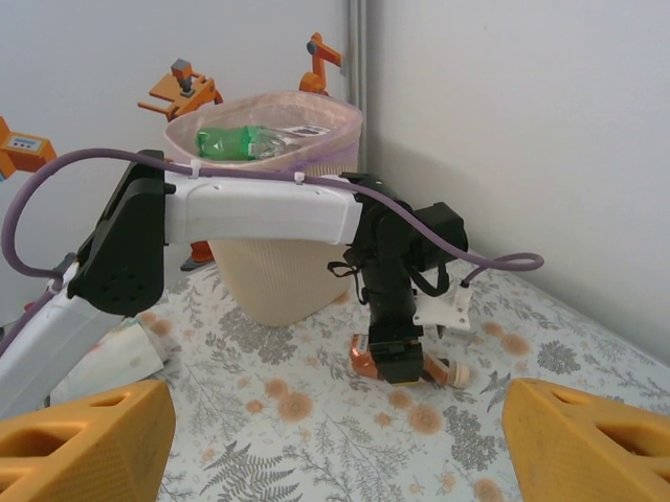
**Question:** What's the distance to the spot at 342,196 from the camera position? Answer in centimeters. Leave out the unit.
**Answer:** 39.7

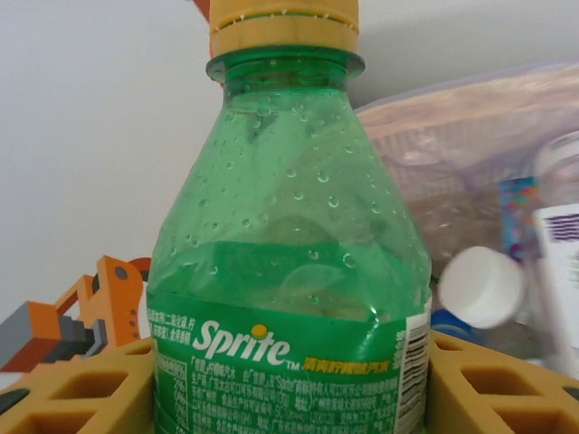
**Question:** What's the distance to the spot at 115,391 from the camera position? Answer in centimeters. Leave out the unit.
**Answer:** 6.4

